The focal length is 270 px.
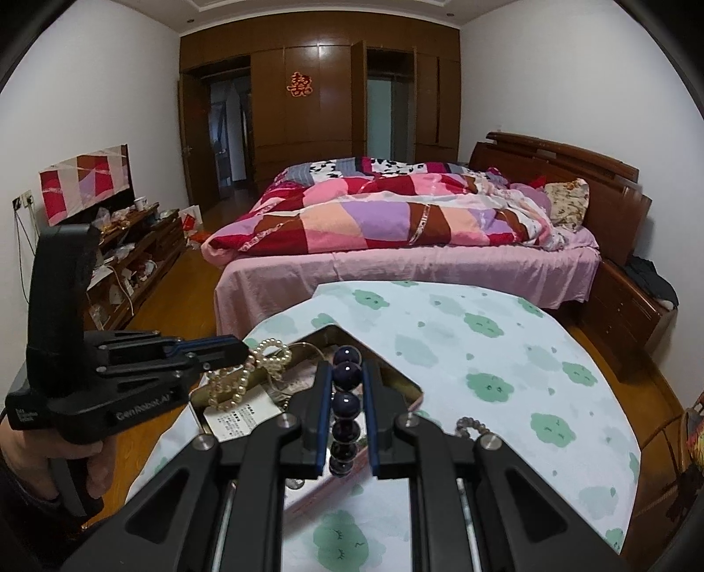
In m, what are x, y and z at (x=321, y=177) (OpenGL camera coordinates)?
(-0.143, 0.791, -1.611)

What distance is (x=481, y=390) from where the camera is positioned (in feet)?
0.959

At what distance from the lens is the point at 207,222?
293.4cm

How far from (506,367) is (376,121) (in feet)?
13.370

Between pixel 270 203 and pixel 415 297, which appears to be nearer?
pixel 415 297

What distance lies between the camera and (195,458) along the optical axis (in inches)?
2.24

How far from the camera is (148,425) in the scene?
80.2 cm

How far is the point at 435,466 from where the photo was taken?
0.058 m

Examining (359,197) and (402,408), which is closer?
(402,408)

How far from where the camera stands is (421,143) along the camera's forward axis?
2867mm

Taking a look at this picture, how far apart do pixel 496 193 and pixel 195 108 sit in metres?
3.559

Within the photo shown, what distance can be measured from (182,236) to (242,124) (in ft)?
10.366

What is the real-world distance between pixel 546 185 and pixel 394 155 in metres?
2.643

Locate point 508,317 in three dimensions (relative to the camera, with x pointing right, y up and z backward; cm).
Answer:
(27.7, -2.9, -39.3)

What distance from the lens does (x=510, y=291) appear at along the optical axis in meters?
1.015

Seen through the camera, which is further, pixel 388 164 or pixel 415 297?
pixel 388 164

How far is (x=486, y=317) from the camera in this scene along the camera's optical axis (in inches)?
15.71

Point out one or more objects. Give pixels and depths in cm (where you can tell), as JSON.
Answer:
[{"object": "bed", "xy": [396, 229], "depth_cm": 95.2}, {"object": "pearls", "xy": [247, 374], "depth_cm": 20.1}, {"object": "dark purple bead bracelet", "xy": [346, 405]}]
